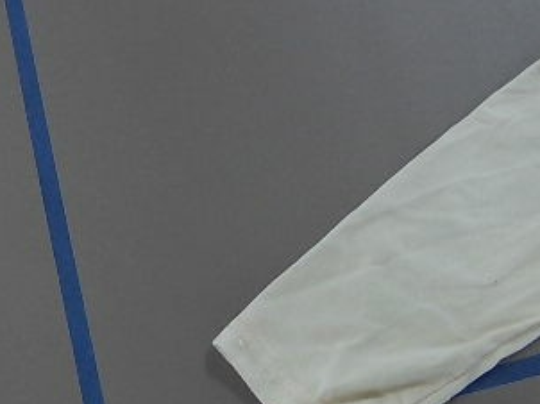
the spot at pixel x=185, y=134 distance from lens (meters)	0.460
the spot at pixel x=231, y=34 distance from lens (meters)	0.485
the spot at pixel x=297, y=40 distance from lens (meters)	0.486
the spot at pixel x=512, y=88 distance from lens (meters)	0.484
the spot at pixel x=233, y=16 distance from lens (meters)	0.489
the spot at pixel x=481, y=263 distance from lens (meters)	0.443
